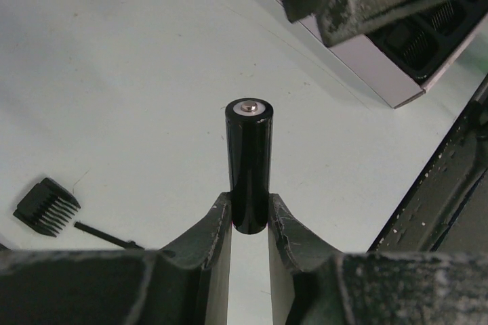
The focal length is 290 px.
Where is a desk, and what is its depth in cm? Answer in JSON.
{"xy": [135, 89], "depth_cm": 34.4}
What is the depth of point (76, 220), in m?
0.315
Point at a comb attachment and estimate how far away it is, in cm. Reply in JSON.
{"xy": [47, 206], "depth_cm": 30.3}
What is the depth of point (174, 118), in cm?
34.4
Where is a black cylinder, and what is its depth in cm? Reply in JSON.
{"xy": [249, 159], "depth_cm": 11.3}
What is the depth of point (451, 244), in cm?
35.4
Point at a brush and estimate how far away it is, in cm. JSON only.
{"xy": [104, 234], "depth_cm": 31.4}
